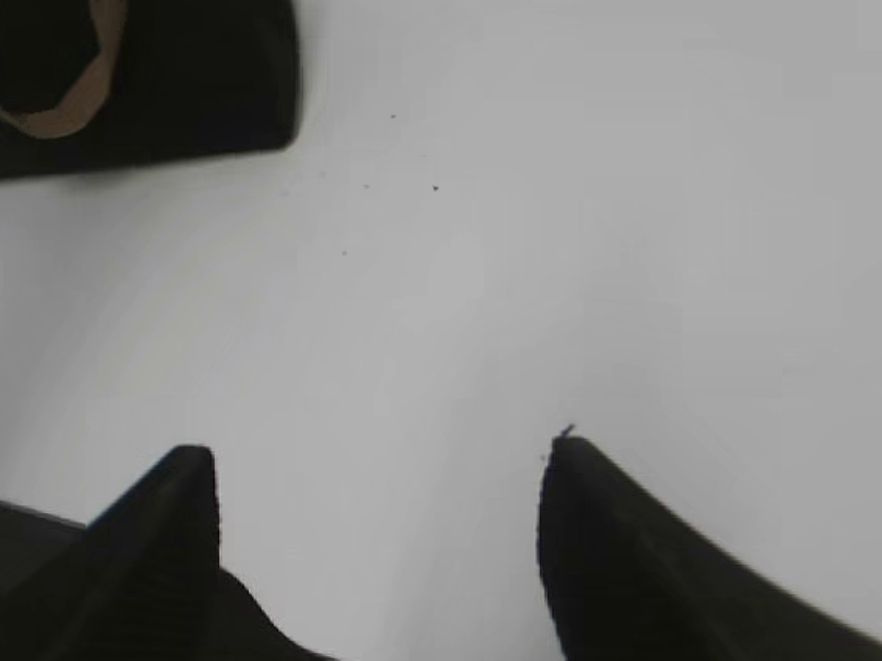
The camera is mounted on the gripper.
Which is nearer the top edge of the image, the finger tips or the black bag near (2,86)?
The black bag near (2,86) is closer to the top edge than the finger tips.

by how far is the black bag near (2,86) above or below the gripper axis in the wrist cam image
About 2.4 centimeters up.

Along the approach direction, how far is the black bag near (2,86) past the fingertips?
The black bag near (2,86) is 38.5 centimeters ahead.

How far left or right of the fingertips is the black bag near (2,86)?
21.6 centimeters left or so.

